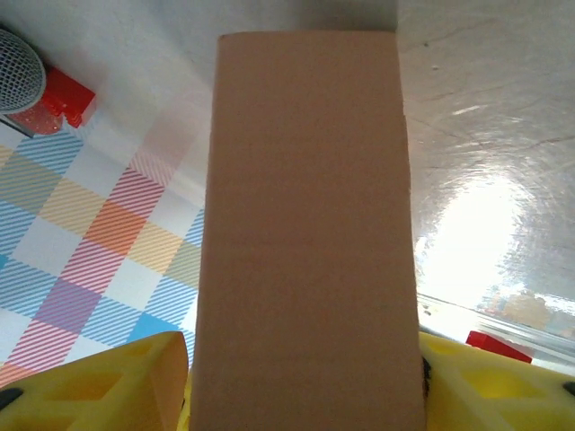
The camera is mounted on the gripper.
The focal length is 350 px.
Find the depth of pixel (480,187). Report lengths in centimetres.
12.5 centimetres
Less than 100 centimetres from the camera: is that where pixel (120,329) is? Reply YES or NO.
YES
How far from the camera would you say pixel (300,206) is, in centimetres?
7.1 centimetres
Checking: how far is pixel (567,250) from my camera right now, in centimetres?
13.7 centimetres
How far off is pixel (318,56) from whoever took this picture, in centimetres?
7.7 centimetres
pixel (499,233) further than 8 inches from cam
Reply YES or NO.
NO
